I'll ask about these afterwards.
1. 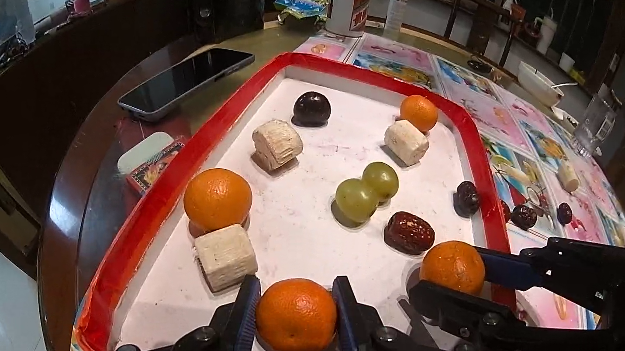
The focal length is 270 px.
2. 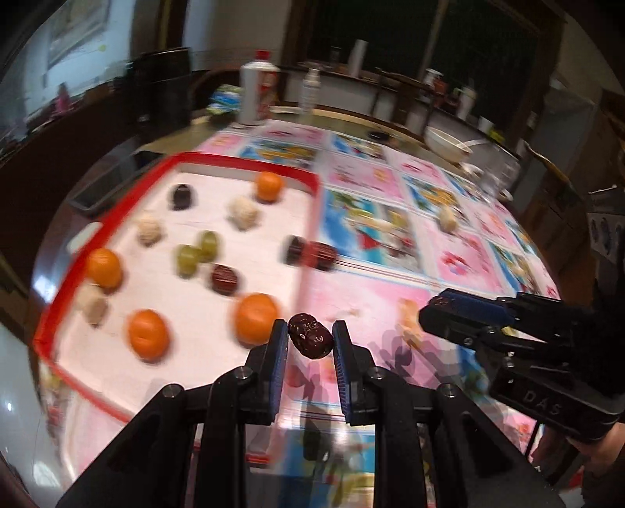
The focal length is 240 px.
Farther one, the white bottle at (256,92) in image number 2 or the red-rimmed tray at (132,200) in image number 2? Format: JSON {"estimate": "white bottle"}
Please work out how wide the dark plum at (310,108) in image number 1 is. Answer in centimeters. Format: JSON {"estimate_cm": 2.9}
